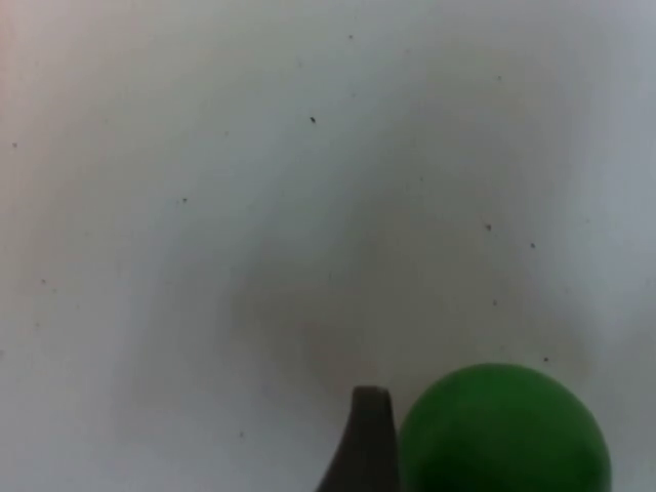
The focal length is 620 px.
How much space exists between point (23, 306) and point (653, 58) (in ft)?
0.564

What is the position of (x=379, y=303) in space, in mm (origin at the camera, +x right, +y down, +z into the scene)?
(13, 10, 159)

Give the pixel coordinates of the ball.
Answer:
[502, 432]

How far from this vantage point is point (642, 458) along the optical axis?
15.3cm

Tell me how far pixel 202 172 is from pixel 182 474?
0.260ft

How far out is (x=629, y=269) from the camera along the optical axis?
153 millimetres

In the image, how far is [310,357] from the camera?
161 mm

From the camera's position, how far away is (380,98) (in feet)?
0.520

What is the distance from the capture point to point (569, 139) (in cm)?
15.4

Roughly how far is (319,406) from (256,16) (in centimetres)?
10.1

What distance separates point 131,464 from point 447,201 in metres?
0.107

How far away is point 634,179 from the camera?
15.2 centimetres

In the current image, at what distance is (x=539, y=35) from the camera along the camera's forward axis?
0.506 ft

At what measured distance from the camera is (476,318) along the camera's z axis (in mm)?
156

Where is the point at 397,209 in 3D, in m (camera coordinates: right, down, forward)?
(0.018, -0.014, 0.158)
